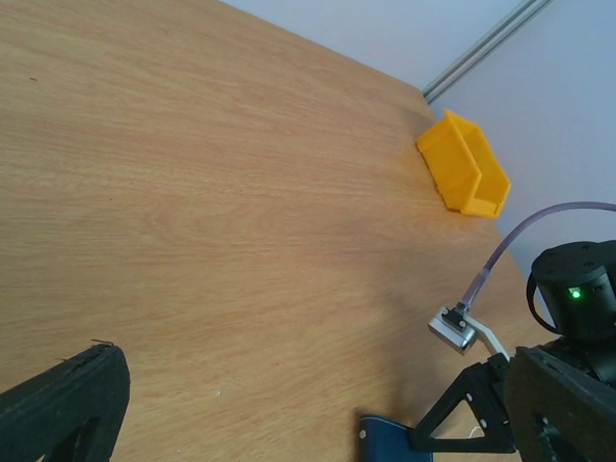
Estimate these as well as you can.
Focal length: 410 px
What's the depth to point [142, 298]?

29.1cm.

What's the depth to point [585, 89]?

70.4cm.

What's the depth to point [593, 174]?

69.6cm.

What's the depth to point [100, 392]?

8.5cm.

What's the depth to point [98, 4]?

40.9cm.

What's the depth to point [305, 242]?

42.4cm.

